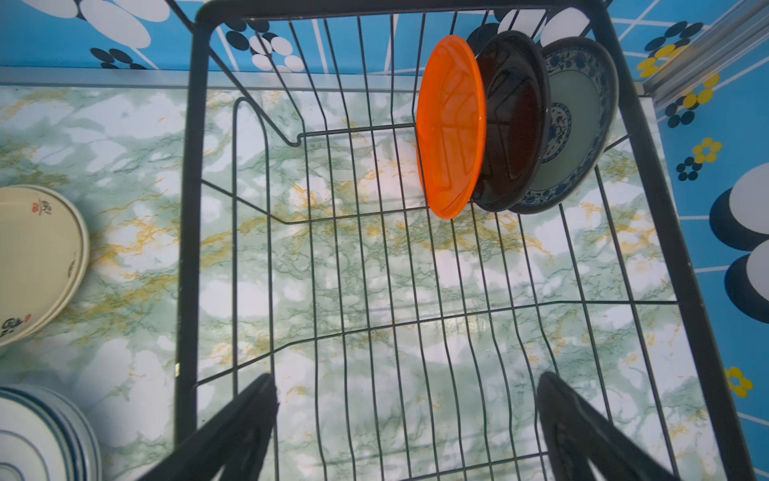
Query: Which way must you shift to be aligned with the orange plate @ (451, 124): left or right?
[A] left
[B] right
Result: B
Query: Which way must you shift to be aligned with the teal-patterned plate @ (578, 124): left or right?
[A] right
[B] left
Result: A
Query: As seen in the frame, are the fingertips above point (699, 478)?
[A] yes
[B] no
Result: A
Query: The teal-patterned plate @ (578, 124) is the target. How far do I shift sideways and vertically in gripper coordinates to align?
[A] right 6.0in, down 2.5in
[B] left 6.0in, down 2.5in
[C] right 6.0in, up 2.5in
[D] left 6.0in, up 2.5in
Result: C
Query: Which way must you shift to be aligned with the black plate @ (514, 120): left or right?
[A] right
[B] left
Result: A
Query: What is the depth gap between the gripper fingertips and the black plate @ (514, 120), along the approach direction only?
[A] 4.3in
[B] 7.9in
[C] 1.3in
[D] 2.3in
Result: B
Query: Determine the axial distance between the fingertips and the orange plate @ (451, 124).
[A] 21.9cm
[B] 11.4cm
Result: A
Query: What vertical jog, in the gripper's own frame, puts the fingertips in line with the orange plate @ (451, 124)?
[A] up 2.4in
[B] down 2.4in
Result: A
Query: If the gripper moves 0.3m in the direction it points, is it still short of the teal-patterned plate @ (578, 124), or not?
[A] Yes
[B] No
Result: B
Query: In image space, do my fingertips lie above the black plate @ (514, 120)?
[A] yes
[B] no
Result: B
